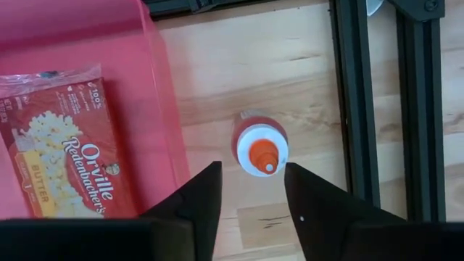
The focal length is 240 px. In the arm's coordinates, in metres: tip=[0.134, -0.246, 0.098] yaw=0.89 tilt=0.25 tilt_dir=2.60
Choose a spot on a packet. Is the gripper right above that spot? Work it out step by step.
Packet: at (62, 148)
Spot straight below the gripper: (253, 167)
Error right in the image ≈ -0.165 m
Error up in the image ≈ -0.009 m (measured in the arm's xy plane; from this camera angle, the point appears above the landing spot)
Image right, in the arm's axes = (cos(yaw), sin(yaw)) = (cos(0.89), sin(0.89)) = (0.629, 0.777)
Image up, in the arm's axes = (-sin(yaw), cos(yaw)) = (-0.777, 0.629)
Move = error right × image right + error up × image up = -0.165 × (0.629, 0.777) + (-0.009) × (-0.777, 0.629) = (-0.097, -0.134) m
New position = tip + move = (0.134, -0.246) + (-0.097, -0.134) = (0.037, -0.380) m
Length of the move = √((-0.097)² + (-0.134)²) = 0.165 m
Lined up (within 0.02 m)? 0.165 ≥ 0.02, so no
